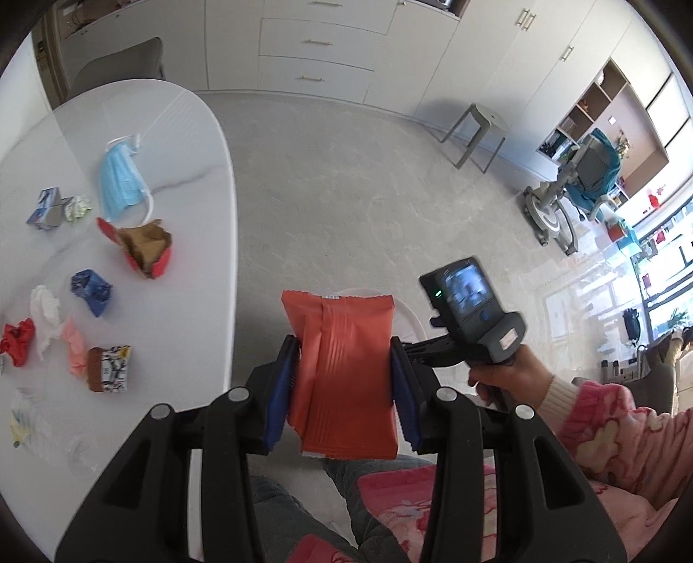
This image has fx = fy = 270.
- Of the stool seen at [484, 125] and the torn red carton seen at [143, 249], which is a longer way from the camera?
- the stool
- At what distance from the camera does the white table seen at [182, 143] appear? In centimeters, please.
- 30.1 cm
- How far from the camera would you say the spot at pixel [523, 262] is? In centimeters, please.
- 141.1 cm
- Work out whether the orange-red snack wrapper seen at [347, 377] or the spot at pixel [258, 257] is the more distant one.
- the spot at pixel [258, 257]
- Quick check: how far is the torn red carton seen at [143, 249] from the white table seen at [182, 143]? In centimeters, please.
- 20.2 cm
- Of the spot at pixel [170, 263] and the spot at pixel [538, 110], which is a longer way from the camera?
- the spot at pixel [538, 110]
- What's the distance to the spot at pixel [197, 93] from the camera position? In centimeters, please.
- 144.3 cm
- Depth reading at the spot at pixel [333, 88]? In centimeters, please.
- 152.3 cm
